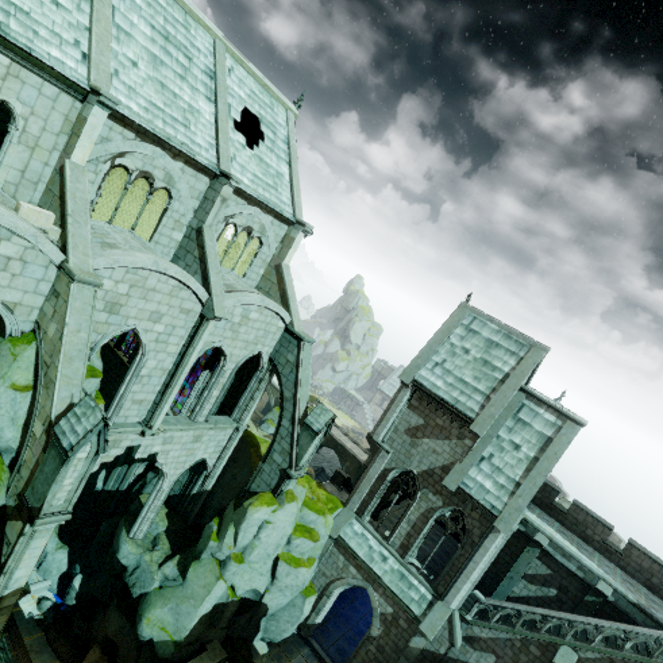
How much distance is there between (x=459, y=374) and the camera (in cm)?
2400

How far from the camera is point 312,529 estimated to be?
76.3 ft

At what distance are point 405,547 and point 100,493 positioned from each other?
20.8 metres

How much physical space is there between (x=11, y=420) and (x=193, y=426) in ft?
29.6

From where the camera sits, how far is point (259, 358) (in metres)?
23.5

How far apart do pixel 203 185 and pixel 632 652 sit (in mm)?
28056

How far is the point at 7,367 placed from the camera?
1324 centimetres

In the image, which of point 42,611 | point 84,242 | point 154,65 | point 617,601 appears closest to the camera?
point 84,242

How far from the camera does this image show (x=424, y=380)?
24.3 m

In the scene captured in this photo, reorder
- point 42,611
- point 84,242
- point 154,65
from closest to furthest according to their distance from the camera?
point 84,242, point 154,65, point 42,611

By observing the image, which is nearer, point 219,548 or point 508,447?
point 219,548

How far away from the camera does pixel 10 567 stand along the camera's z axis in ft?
40.9

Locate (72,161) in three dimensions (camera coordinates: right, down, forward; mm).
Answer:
(-8694, -5711, 14767)

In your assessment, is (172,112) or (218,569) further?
(218,569)

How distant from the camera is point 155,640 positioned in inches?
805

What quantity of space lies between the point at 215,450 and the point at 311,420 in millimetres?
6180

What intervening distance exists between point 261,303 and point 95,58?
36.2 feet

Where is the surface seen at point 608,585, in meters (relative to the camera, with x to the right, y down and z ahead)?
(13.74, 12.58, 21.02)

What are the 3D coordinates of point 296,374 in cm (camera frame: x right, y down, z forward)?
(-179, 228, 2264)

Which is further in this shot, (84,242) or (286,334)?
(286,334)

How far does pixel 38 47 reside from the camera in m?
13.5

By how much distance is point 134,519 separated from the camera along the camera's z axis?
80.5 feet

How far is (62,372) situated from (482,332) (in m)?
20.6
